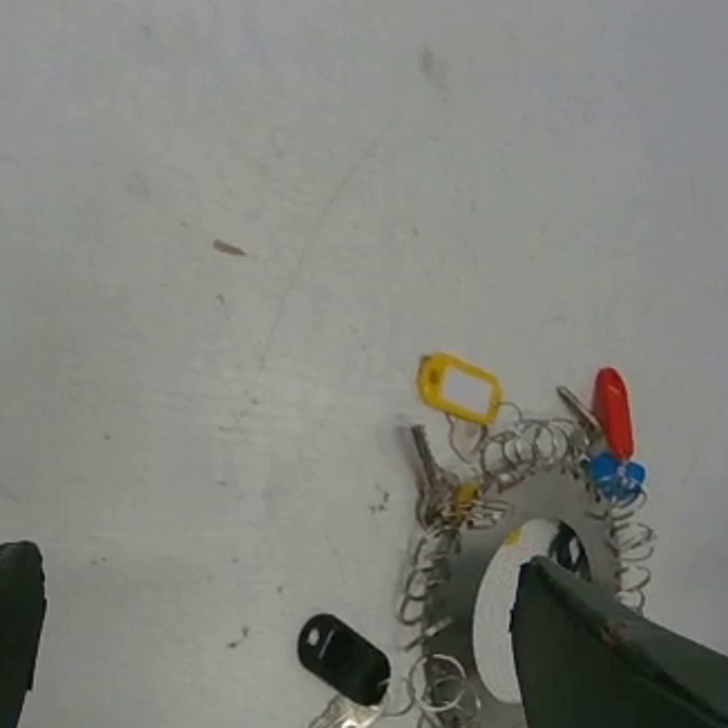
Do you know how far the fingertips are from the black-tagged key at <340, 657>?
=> 18.3 cm
